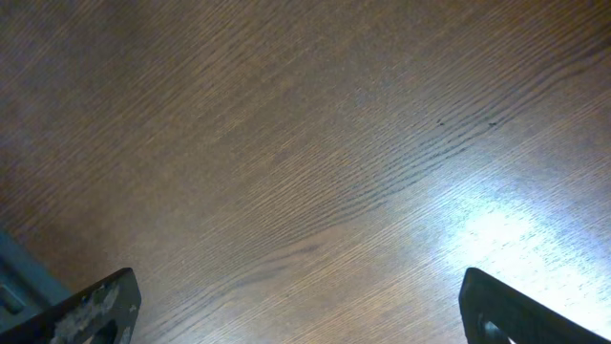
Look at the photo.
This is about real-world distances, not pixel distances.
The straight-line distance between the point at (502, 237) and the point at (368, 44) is 0.22 m.
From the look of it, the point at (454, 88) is 0.26 m from the camera.
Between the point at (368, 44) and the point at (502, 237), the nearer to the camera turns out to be the point at (368, 44).
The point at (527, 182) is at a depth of 0.27 m.
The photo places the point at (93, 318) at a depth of 0.07 m.
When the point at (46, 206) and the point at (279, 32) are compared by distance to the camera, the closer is the point at (279, 32).
